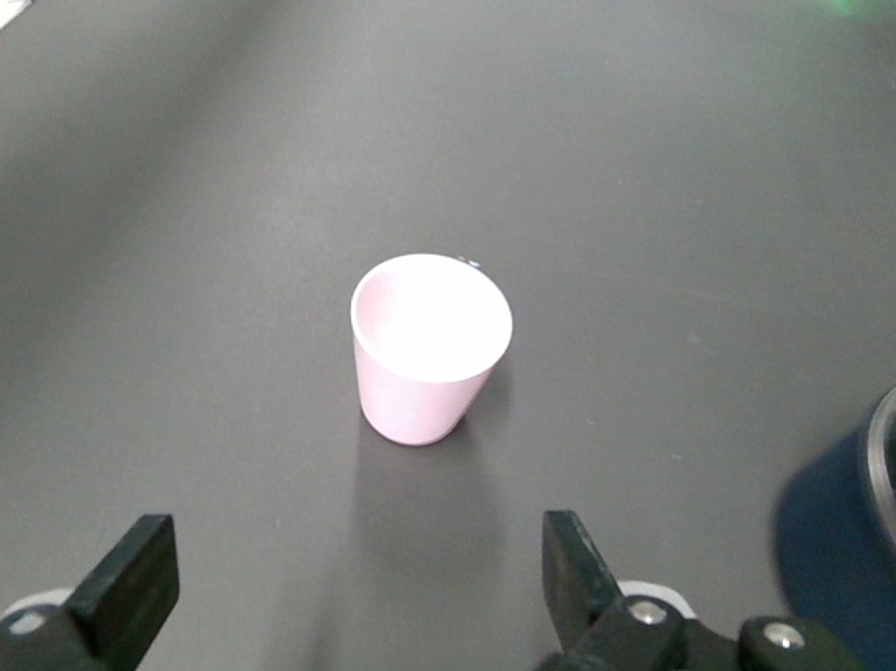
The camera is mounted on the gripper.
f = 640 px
**When pixel columns are numbered from the right, which object has the smaller column index, the pink cup at x=432, y=348 or the long handle at x=857, y=553?**
the long handle

**Making a two-panel strip of the long handle at x=857, y=553 and the pink cup at x=432, y=348 arranged as they are in the photo, which panel goes on the right, the long handle at x=857, y=553 or the pink cup at x=432, y=348?**
the long handle

**In image coordinates where y increases downward, which object has the smaller y value: the long handle at x=857, y=553 or the pink cup at x=432, y=348?**
the pink cup

